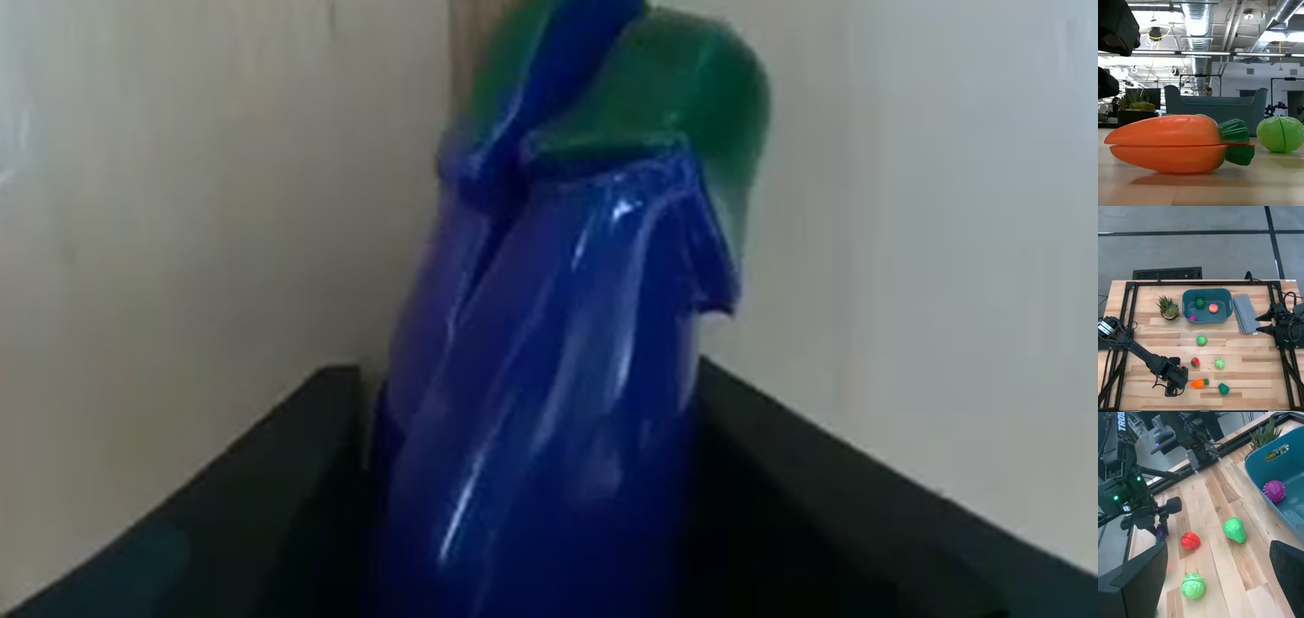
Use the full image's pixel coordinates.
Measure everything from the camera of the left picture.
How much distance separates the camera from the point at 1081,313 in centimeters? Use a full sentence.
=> The distance between the camera and the point at 1081,313 comes out to 13.6 cm.
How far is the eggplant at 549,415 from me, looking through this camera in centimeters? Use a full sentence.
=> The estimated depth of the eggplant at 549,415 from the camera is 8.7 cm.
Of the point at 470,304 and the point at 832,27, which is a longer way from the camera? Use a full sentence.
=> Ranking the point at 470,304 and the point at 832,27 by depth, the farther comes out as the point at 832,27.
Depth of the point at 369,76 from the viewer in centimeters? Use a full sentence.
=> As far as I can tell, the point at 369,76 is 10.7 cm from the camera.
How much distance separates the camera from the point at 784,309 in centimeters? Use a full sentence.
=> The camera is separated from the point at 784,309 by 12.5 cm.
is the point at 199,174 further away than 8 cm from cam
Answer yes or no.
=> yes
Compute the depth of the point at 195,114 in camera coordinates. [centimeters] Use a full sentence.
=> As far as I can tell, the point at 195,114 is 10.3 cm from the camera.
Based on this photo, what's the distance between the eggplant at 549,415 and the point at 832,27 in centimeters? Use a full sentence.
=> A straight line from the eggplant at 549,415 to the point at 832,27 would be 5.7 cm long.
